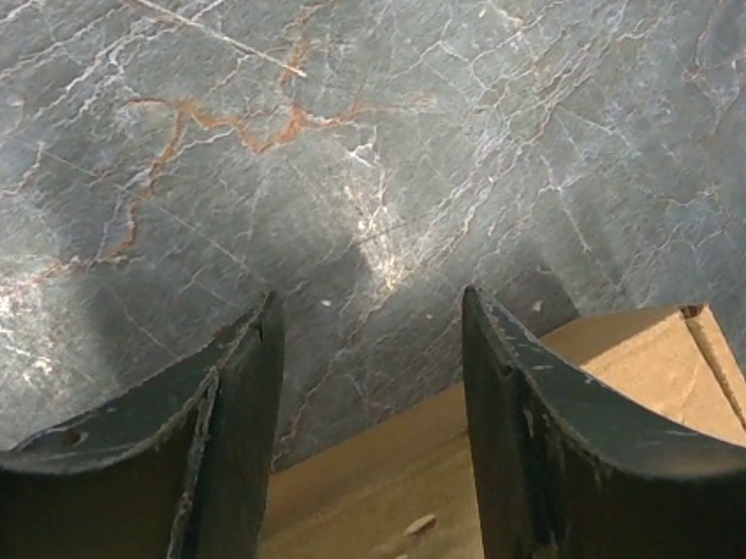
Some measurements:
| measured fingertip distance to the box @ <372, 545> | 1.8 inches. |
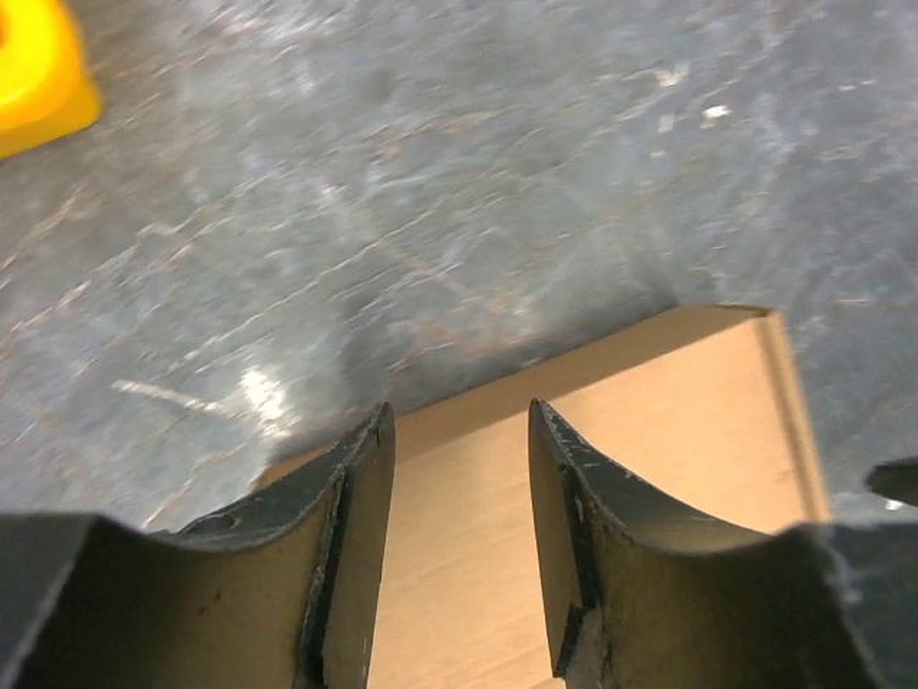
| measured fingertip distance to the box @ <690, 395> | 3.3 inches. |
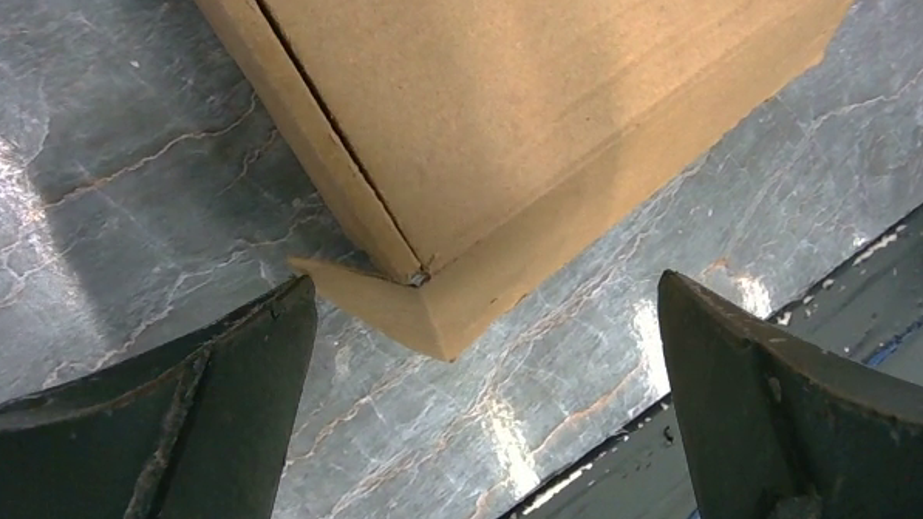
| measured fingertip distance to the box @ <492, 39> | 2.4 inches. |
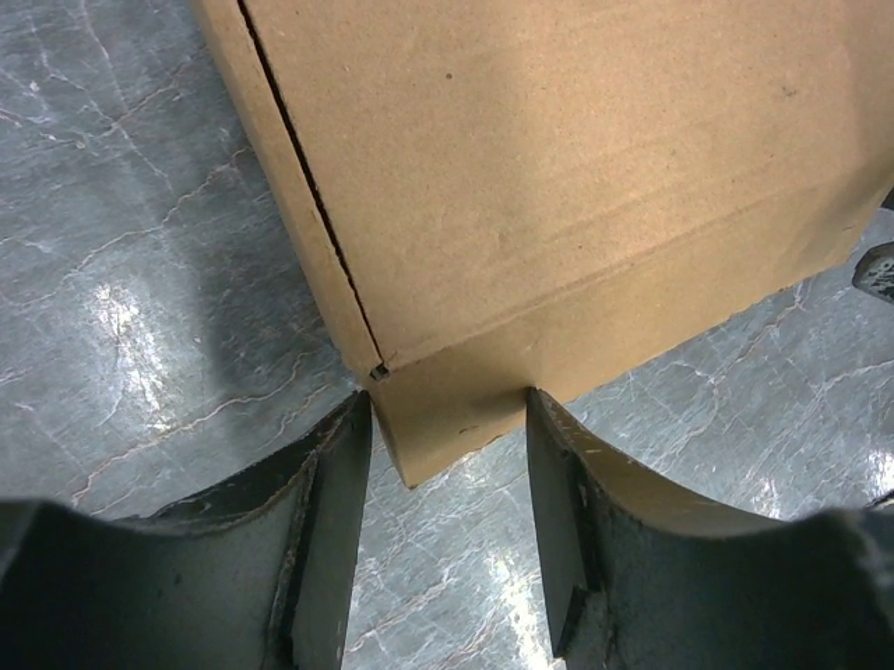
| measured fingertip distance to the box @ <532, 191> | 2.5 inches. |
